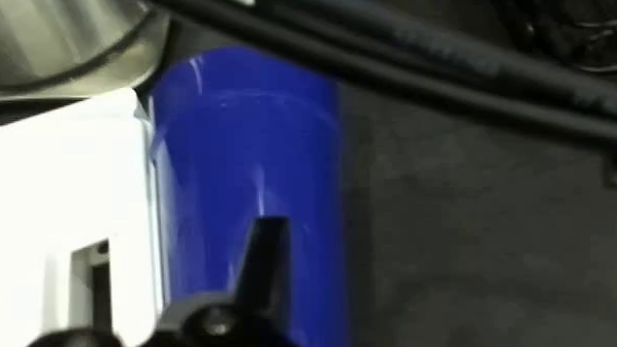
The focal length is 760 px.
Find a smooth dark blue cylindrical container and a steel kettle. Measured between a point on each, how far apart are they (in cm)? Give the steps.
Smooth dark blue cylindrical container: pixel (247, 117), depth ≈ 30.7 cm
Steel kettle: pixel (17, 29), depth ≈ 40.5 cm
Difference in the image plane ≈ 14.7 cm
Depth difference = 40.5 − 30.7 = 9.8 cm
Total distance = √(difference in the image plane² + depth difference²) = √(14.7² + 9.8²) = 17.7 cm
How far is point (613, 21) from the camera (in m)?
0.36
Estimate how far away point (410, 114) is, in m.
0.39
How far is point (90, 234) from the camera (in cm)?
32.3
